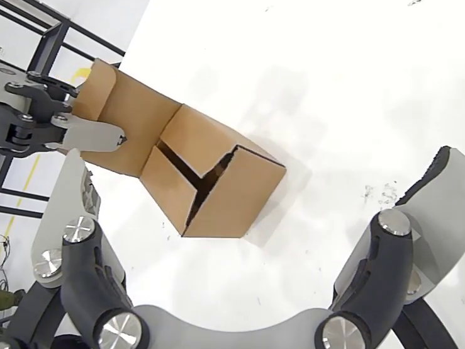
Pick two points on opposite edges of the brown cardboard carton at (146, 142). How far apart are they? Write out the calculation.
Physical size ≈ 18.2 cm
Edges: (77, 97), (257, 215)
Size in the image = √((257 − 77)² + (215 − 97)²) = 215 px
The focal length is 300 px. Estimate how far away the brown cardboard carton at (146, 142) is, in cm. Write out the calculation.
Depth = focal length × physical size / size in the image = 300 × 18.2 / 215 = 25.4 cm
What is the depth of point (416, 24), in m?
0.249
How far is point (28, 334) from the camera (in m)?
0.072
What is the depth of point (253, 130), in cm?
33.6
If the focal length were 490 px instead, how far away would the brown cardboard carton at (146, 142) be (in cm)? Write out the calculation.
Depth = focal length × physical size / size in the image = 490 × 18.2 / 215 = 41.5 cm
